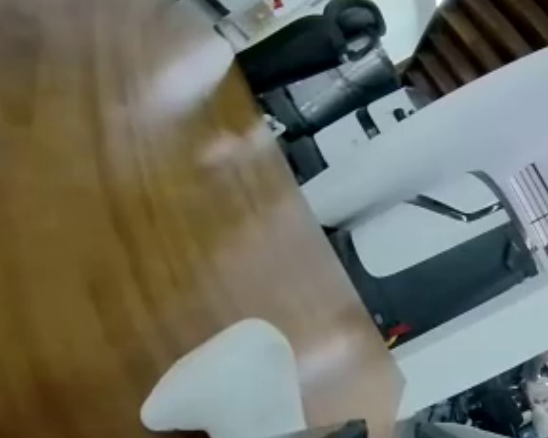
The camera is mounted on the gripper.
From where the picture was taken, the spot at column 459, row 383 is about 27.3 inches away.
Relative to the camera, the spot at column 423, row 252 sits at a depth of 46.6 inches.
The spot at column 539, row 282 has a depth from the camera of 26.1 inches.
